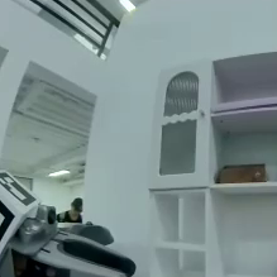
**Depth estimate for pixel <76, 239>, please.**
24.8 cm

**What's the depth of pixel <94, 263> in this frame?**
19.3 cm

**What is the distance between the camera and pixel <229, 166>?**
76.3 cm

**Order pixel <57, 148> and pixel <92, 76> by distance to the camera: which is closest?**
pixel <92, 76>

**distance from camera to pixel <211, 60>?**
92.8 cm

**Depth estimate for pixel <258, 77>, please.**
89.2 cm

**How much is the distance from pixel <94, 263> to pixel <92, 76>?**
232.7 cm

